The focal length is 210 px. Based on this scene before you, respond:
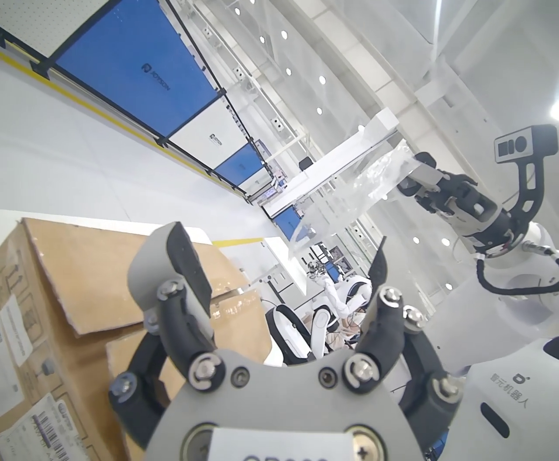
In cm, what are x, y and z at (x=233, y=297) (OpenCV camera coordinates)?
(-8.0, 10.4, 32.1)

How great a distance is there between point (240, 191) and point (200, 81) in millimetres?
3302

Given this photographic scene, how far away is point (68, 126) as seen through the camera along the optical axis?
1383 mm

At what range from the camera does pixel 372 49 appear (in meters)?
4.655

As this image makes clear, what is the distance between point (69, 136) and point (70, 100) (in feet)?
1.772

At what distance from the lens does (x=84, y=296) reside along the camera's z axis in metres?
0.147

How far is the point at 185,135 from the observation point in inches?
118.07

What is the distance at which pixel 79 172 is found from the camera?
125.0cm

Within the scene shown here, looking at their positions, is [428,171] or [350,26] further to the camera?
[350,26]

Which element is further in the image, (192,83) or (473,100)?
(473,100)

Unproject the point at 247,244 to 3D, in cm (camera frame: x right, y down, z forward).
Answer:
(-64.2, 23.3, 357.9)

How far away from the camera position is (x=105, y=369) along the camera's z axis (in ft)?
0.468

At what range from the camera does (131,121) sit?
2.298 metres

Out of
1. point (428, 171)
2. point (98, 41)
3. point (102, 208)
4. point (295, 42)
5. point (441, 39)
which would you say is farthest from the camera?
point (295, 42)

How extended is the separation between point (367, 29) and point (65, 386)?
6.765 metres

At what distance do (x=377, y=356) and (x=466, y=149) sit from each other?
6.741 m

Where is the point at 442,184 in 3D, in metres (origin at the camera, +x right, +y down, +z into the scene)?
(0.186, -0.054, 0.240)

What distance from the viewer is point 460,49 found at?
134.73 inches

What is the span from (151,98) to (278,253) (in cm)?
221.8

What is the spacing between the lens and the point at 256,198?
248.98 inches

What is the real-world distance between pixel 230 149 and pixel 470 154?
558.1 cm

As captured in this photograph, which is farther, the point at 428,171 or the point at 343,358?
the point at 428,171

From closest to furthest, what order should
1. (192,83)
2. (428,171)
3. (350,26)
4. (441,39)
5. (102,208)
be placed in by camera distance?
(428,171) → (102,208) → (192,83) → (441,39) → (350,26)
